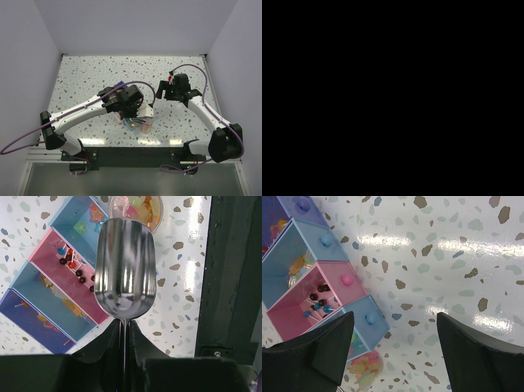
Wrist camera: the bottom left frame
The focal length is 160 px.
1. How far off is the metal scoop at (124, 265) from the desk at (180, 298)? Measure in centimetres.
23.5 cm.
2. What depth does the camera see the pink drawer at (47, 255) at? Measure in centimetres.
29.6 cm.
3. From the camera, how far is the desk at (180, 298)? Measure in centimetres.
33.4 cm.
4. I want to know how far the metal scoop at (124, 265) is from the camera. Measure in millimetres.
126 mm.
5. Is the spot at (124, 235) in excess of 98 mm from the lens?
Yes.
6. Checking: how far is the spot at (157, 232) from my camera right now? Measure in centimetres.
29.0 cm.
